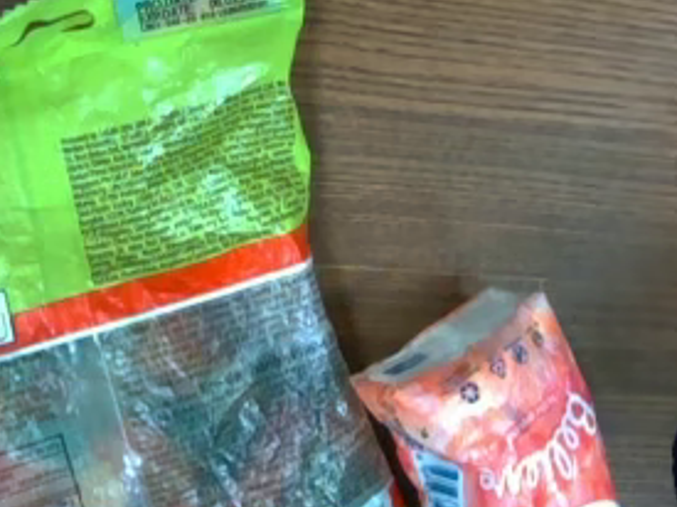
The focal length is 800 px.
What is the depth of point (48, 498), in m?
0.181
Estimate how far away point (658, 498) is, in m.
0.243
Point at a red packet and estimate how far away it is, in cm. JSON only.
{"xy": [481, 399], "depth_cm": 18.4}
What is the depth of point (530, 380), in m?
0.190
